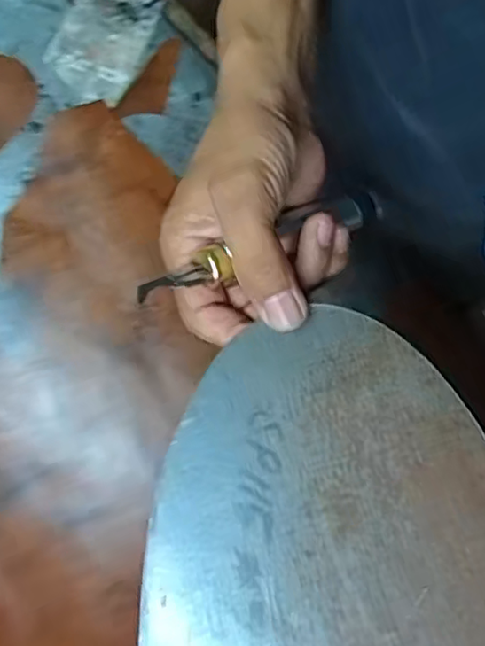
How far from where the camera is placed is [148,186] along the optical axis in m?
0.47

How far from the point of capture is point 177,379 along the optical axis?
1.522ft

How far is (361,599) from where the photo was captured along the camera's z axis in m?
0.24

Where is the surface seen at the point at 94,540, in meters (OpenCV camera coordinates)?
(-0.109, 0.150, 0.454)

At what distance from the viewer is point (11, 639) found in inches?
17.73

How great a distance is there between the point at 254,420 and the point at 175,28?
0.37 metres

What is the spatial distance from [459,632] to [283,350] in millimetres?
116

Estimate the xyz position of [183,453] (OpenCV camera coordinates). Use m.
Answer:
(-0.025, 0.049, 0.252)

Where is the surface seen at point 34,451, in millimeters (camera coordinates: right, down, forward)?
(-158, 90, 458)

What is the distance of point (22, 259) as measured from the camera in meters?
0.46

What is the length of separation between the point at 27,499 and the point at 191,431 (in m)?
0.26

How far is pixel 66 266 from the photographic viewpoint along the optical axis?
466 mm

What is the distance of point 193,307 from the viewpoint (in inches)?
10.59

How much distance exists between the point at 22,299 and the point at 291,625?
32.2cm

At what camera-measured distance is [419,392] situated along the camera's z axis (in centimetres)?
25.2

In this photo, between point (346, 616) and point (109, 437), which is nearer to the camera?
point (346, 616)

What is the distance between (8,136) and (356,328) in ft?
1.18

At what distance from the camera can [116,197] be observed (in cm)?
47.0

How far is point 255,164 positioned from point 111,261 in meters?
0.25
